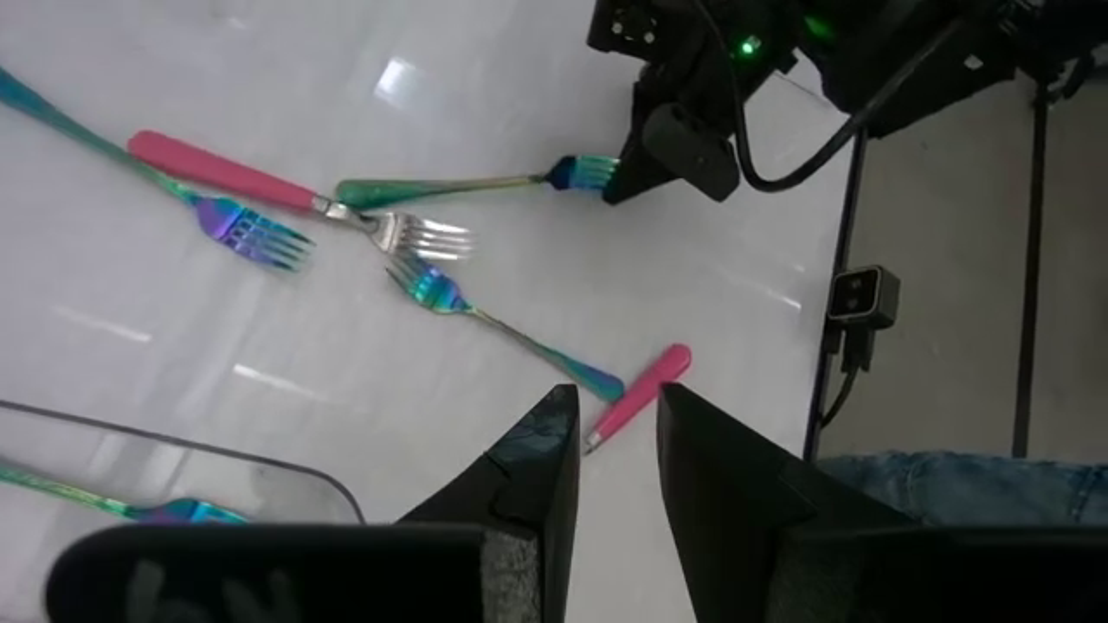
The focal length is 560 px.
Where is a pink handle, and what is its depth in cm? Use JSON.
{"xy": [175, 156], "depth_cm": 30.3}
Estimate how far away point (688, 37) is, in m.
0.31
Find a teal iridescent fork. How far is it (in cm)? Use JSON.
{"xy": [418, 276], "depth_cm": 34.5}
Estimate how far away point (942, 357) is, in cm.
178.3
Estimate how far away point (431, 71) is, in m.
0.38
